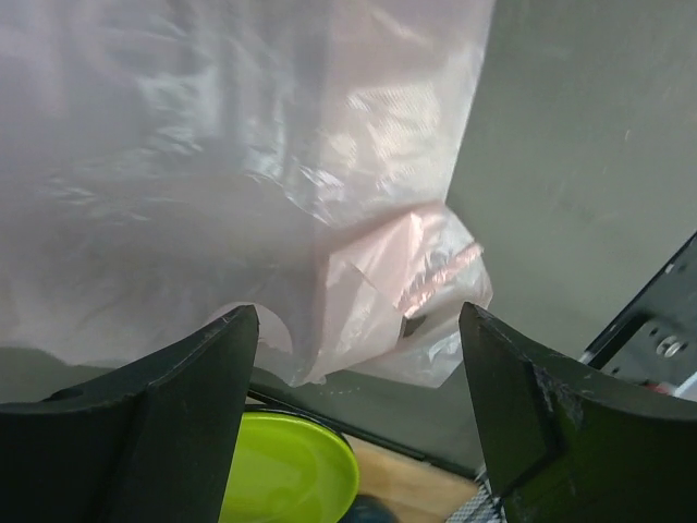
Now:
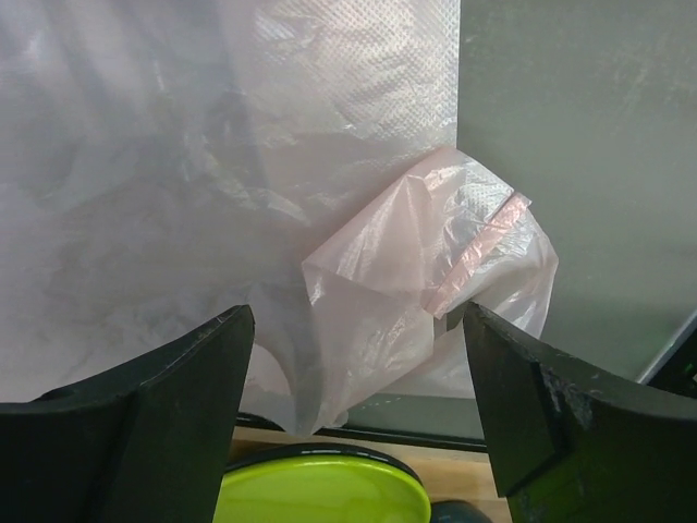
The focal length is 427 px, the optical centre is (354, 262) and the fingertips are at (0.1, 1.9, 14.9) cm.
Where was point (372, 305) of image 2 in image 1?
[368, 298]
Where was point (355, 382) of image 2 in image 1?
[340, 354]
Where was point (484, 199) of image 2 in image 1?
[454, 242]
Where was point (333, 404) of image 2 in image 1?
[322, 367]
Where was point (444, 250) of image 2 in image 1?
[422, 270]
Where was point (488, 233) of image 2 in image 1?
[452, 265]
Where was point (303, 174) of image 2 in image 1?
[343, 196]
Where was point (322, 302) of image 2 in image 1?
[334, 288]
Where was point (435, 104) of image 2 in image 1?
[438, 173]
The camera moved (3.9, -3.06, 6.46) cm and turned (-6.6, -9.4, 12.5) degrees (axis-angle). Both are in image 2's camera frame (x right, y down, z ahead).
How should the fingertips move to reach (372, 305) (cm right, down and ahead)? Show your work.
Same point in image 1: (368, 298)
Lens distortion: small
Corrected for the turn = (368, 298) rotated by (6.6, 9.4, -12.5) degrees = (441, 238)
Shift in x = 441 - 372 = 69 px
Pixels from centre = 441 - 354 = 87 px
Depth = (focal length * move right - pixels from centre * move ahead) / shift = (427 * 3.9 - 87 * 6.46) / 69 = (1665.3 - 562.02) / 69 = 1103.28 / 69 = 16.0 cm
Right of the camera = (x - centre x) * depth / focal length = (372 - 354) * 16.0 / 427 = 0.7 cm
Down from the camera = (y - centre y) * depth / focal length = (305 - 262) * 16.0 / 427 = 1.6 cm
From the fingertips = (right, down, depth) - fingertips = (0.7, 1.6, 16.0) - (0.1, 1.9, 14.9) = (0.6, -0.3, 1.1) cm
Is that point where the fingertips would close? maybe
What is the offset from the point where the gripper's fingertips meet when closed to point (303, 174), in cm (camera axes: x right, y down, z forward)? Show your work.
Same point in image 1: (343, 196)
Lens distortion: small
Corrected for the turn = (343, 196) rotated by (6.6, 9.4, -12.5) degrees = (394, 141)
Shift in x = 394 - 303 = 91 px
Pixels from centre = 394 - 354 = 40 px
Depth = (focal length * move right - pixels from centre * move ahead) / shift = (427 * 3.9 - 40 * 6.46) / 91 = (1665.3 - 258.4) / 91 = 1406.9 / 91 = 15.5 cm
Right of the camera = (x - centre x) * depth / focal length = (303 - 354) * 15.5 / 427 = -1.9 cm
Down from the camera = (y - centre y) * depth / focal length = (174 - 262) * 15.5 / 427 = -3.2 cm
From the fingertips = (right, down, depth) - fingertips = (-1.9, -3.2, 15.5) - (0.1, 1.9, 14.9) = (-2.0, -5.1, 0.6) cm
Is that point where the fingertips would close? no
